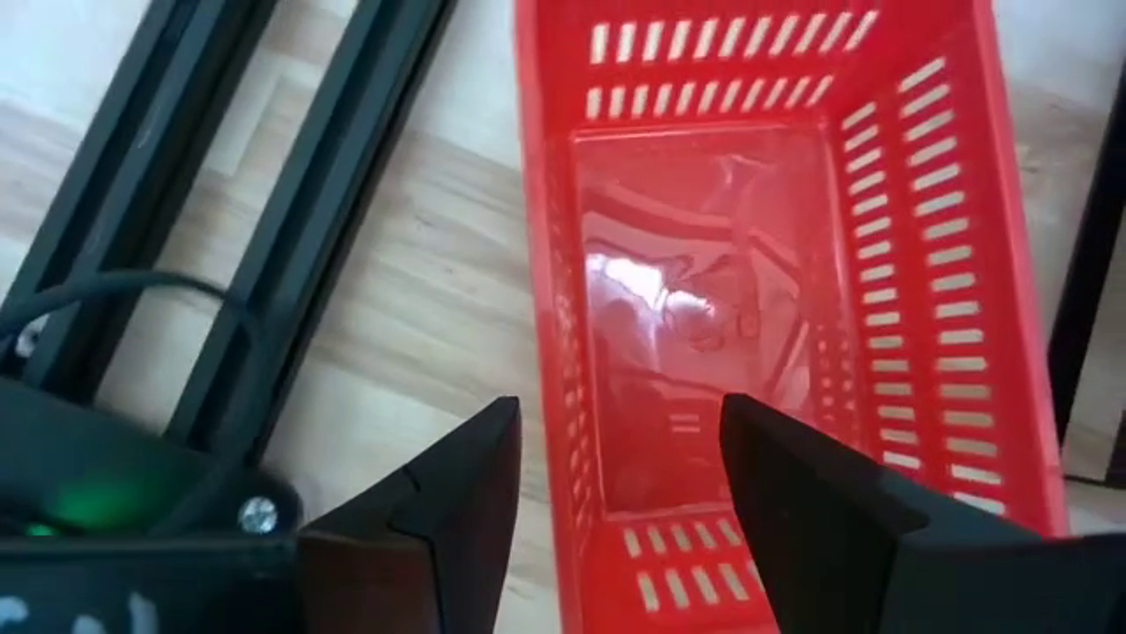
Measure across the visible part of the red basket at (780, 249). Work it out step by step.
True size ≈ 11.4 cm
Edge pixels: (539, 323), (1031, 282)
Size in the image = sqrt((1031 - 539)^2 + (323 - 282)^2) = 494 px
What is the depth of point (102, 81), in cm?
18.2
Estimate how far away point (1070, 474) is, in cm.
18.9
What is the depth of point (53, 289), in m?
0.161
